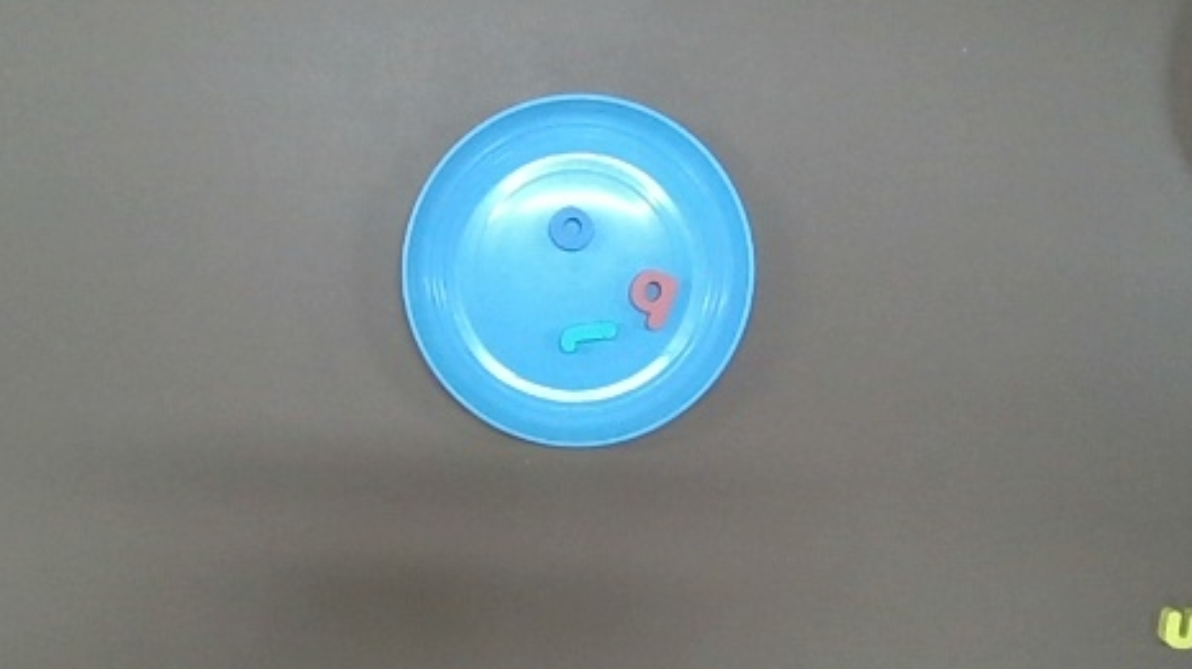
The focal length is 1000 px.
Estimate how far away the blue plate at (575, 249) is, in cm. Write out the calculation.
Actual size: about 19.7 cm
Edges: (403, 270), (752, 270)
Apparent size = 752 - 403 = 349 px
Distance = focal length * actual size / apparent size = 1000 * 19.7 / 349 = 56.4 cm
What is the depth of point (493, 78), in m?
0.571
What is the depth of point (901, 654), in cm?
61.4
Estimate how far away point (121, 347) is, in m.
0.581
